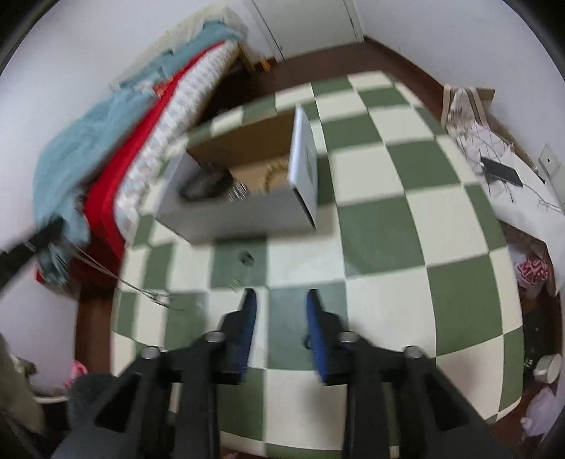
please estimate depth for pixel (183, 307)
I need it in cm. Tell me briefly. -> Relative to the camera, pixel (183, 307) sits at a depth of 23.8 centimeters.
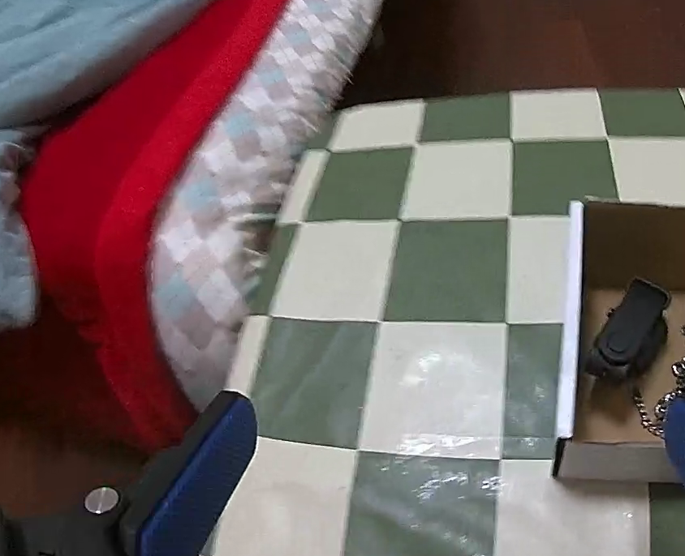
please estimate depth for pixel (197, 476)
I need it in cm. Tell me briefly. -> Relative to the camera, pixel (197, 476) sits at a depth of 8.8 centimeters.
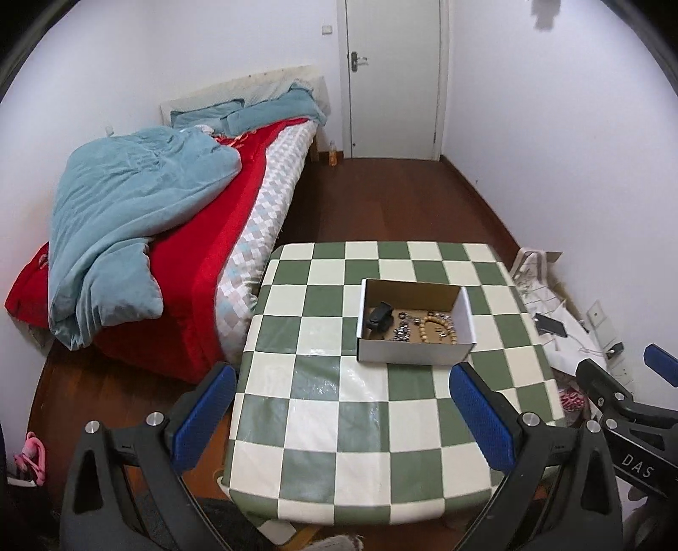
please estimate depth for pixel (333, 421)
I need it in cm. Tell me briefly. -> Relative to the camera, pixel (333, 421) sits at a depth of 34.1 centimeters.
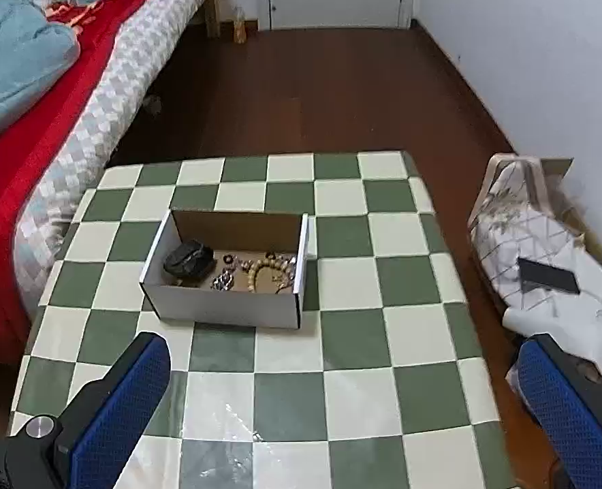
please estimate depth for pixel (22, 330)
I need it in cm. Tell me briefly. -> Relative to the camera, pixel (22, 330) sits at a depth of 61.1 centimeters.
